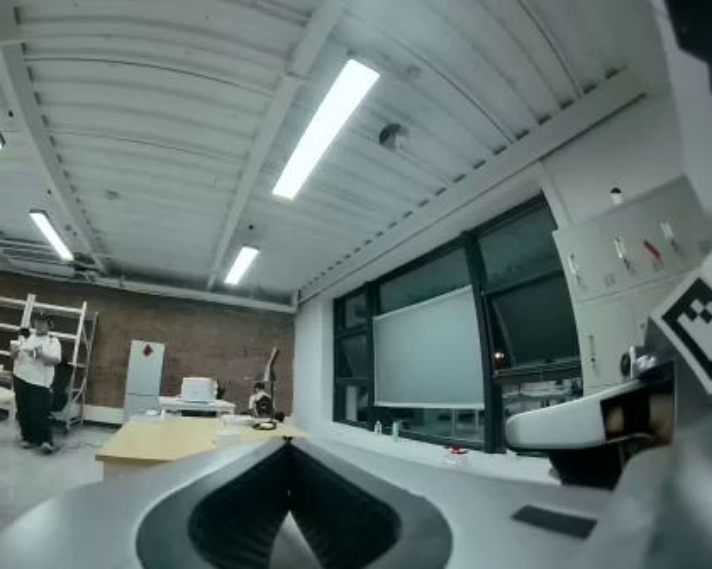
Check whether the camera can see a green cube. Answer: No
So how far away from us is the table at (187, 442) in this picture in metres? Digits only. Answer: 0.83
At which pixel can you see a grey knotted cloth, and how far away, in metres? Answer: Grey knotted cloth not found
